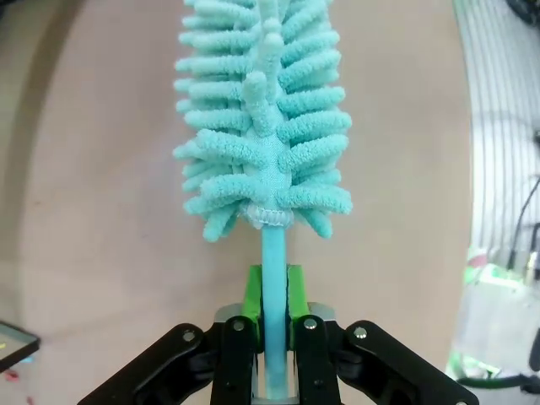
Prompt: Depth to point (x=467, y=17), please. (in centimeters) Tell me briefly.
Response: Point (x=467, y=17) lies at roughly 46.5cm from the camera.

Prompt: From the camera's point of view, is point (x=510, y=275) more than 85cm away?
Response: no

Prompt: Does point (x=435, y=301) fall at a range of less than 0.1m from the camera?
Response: no

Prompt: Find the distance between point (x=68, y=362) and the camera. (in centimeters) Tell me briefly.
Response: Looking through the camera, point (x=68, y=362) is about 22.5cm away.

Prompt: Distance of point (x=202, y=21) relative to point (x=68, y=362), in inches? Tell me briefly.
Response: The 3D distance between point (x=68, y=362) and point (x=202, y=21) comes to 12.1in.

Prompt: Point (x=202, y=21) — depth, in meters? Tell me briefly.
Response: The camera is separated from point (x=202, y=21) by 0.113m.

